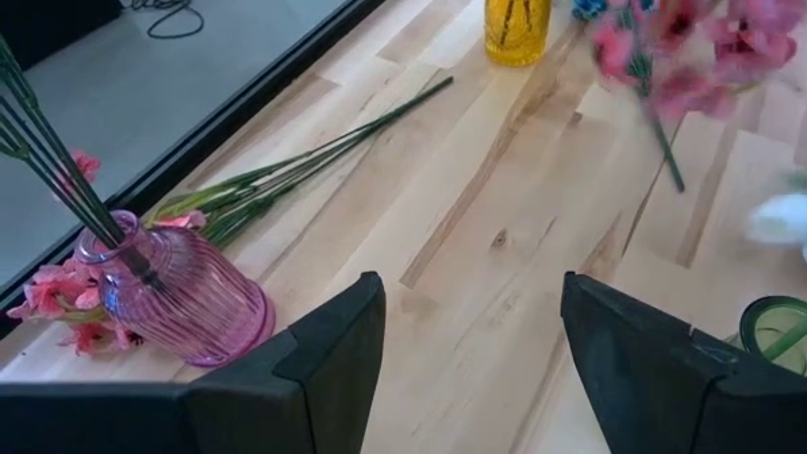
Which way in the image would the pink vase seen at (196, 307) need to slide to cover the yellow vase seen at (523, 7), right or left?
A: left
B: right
B
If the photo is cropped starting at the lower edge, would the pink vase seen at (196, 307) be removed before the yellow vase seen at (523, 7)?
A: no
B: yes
B
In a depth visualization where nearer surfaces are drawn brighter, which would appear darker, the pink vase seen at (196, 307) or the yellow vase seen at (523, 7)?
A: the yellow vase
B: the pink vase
A
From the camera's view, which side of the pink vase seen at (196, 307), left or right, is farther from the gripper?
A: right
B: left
B
